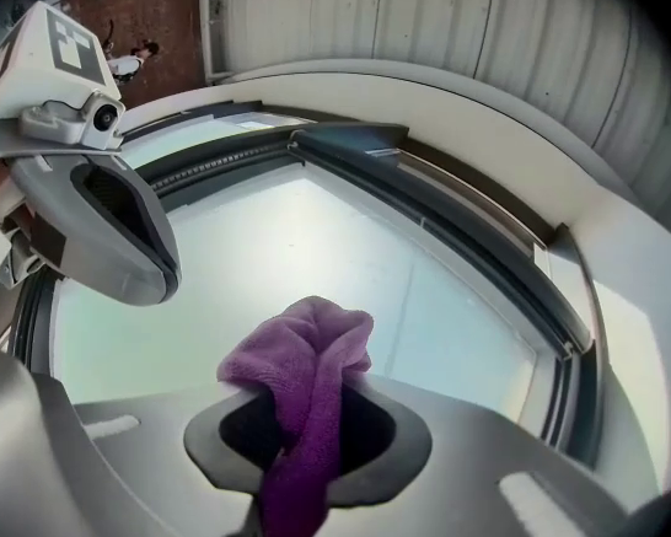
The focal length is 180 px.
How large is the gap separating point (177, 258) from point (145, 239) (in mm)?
22

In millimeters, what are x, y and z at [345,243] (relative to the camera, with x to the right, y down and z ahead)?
(20, -48, 360)

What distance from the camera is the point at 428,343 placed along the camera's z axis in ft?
0.836

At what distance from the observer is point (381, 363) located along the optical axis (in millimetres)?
229

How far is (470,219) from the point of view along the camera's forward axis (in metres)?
0.293

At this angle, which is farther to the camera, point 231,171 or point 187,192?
point 231,171

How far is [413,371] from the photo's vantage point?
0.743ft

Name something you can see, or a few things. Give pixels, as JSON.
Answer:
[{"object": "cloth", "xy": [301, 399]}]

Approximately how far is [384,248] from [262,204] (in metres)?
0.294

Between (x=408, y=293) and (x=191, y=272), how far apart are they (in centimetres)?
38.1

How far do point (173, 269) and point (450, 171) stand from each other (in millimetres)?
1127

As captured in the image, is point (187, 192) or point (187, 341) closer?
point (187, 341)

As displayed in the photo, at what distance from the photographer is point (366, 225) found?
0.407m

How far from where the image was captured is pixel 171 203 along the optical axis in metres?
0.329

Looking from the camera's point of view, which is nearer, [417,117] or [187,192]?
[187,192]

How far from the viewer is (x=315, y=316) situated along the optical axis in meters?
0.114

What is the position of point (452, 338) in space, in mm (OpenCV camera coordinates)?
(191, 110, 265)

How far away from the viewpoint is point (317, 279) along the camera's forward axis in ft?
0.980
